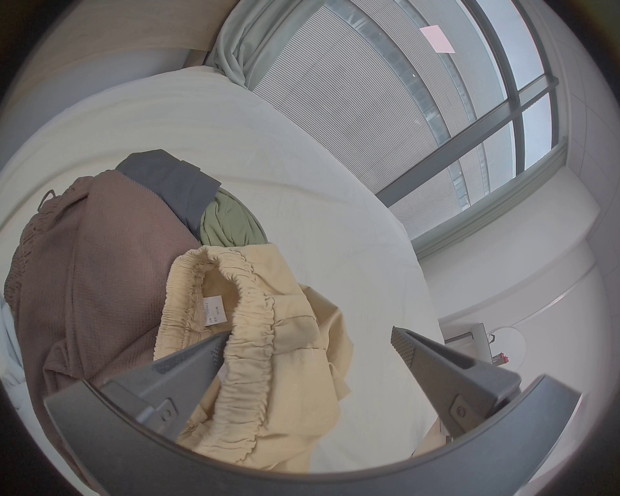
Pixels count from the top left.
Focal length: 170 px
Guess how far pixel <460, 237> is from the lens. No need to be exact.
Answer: 150 cm
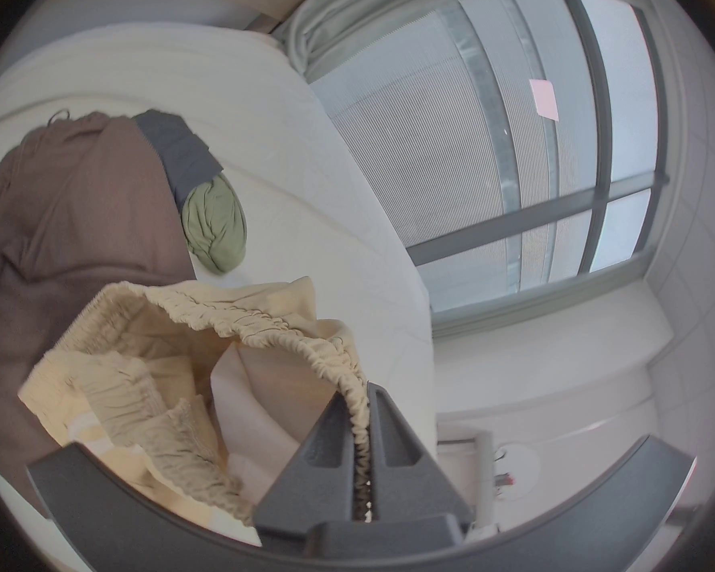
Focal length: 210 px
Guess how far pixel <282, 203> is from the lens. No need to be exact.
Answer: 40 cm
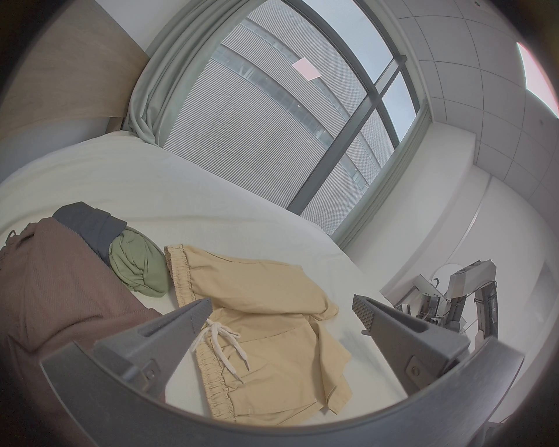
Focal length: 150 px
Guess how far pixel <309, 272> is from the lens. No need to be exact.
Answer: 60 cm
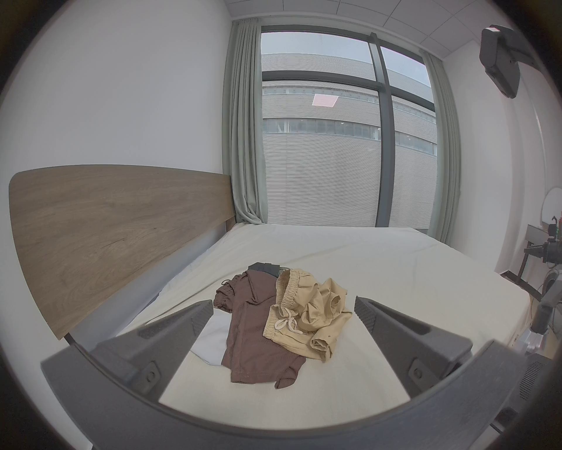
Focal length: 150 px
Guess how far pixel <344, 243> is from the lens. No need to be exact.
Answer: 102 cm
